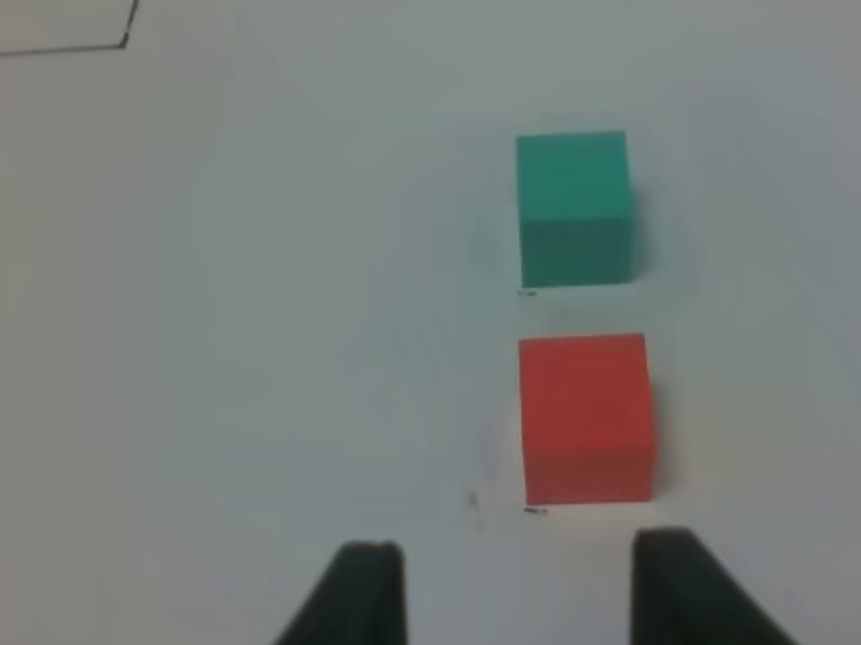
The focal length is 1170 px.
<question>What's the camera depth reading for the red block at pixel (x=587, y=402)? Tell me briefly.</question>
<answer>The red block at pixel (x=587, y=402) sits about 0.354 m away.</answer>
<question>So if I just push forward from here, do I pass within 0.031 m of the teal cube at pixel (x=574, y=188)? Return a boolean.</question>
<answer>false</answer>
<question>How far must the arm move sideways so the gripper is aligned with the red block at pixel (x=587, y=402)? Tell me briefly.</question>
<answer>Should be 0.040 m right.</answer>
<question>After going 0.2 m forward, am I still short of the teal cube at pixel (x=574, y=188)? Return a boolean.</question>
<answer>true</answer>
